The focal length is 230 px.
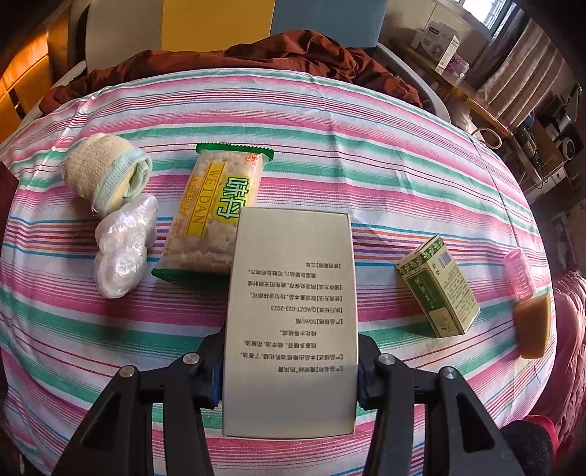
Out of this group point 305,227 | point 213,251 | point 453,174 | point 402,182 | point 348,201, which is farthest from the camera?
point 453,174

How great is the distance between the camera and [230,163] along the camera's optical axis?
141mm

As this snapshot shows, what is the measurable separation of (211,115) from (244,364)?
219 millimetres

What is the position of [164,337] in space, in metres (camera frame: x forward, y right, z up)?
(0.112, -0.073, -0.048)

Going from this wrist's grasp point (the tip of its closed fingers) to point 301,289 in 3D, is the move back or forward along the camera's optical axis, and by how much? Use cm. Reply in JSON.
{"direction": "back", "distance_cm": 4.4}

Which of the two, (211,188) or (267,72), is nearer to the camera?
(211,188)

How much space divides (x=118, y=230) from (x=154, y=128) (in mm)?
143

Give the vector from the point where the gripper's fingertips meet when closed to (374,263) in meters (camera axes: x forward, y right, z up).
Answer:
(0.026, 0.062, 0.031)

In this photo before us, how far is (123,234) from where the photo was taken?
93mm

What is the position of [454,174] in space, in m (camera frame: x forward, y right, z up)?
(0.226, 0.223, 0.109)

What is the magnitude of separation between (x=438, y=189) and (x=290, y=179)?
17.2cm

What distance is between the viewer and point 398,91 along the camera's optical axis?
0.355 m

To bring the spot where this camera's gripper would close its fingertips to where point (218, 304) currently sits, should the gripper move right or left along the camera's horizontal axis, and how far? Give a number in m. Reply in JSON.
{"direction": "left", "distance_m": 0.042}

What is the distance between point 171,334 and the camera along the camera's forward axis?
0.114m

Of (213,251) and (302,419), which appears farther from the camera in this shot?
(213,251)

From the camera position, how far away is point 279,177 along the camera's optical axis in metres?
0.168

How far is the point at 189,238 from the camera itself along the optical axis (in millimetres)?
119

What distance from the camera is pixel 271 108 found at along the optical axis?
0.201 meters

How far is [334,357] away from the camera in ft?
0.248

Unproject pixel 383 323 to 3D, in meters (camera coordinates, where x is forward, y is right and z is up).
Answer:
(0.139, 0.065, -0.046)

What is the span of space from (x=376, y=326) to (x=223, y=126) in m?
0.212

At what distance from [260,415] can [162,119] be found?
10.03 inches

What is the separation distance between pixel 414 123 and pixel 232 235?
31.0 cm

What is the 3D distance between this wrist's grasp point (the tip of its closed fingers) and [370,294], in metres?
0.058

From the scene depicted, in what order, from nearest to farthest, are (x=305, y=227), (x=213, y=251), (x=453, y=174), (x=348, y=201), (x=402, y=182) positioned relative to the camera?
1. (x=305, y=227)
2. (x=213, y=251)
3. (x=348, y=201)
4. (x=402, y=182)
5. (x=453, y=174)

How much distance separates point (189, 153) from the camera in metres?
0.162
